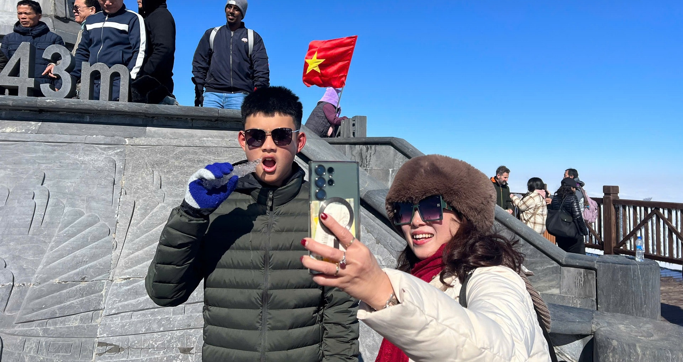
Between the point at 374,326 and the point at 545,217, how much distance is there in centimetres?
904

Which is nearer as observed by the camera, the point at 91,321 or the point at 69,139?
the point at 91,321

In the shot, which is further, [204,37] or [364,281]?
[204,37]

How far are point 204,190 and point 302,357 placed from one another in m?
0.94

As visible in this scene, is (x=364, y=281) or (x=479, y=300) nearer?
(x=364, y=281)

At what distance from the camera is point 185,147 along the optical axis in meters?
4.84

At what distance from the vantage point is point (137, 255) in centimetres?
397

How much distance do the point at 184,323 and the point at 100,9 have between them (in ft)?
20.4

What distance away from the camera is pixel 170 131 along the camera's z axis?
5.04 metres

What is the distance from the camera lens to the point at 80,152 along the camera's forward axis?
4.43 meters

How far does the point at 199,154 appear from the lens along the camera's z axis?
4812mm

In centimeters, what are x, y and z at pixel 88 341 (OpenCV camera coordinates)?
(-210, 134, 348)

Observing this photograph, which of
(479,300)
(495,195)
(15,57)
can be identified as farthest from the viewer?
(15,57)

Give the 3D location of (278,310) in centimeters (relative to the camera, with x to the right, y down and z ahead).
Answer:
(-31, 63, 202)

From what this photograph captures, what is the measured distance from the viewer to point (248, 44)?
6.13 m

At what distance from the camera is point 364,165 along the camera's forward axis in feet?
27.5

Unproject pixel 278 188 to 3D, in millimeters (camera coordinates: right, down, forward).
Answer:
(-328, 38, 2168)

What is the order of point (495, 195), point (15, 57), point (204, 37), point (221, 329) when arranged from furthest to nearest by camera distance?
point (204, 37) > point (15, 57) > point (221, 329) > point (495, 195)

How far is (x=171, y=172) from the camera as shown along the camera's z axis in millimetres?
4559

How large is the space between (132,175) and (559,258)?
499cm

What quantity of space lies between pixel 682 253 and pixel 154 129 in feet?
39.2

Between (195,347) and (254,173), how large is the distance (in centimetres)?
220

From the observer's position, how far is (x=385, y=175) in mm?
8172
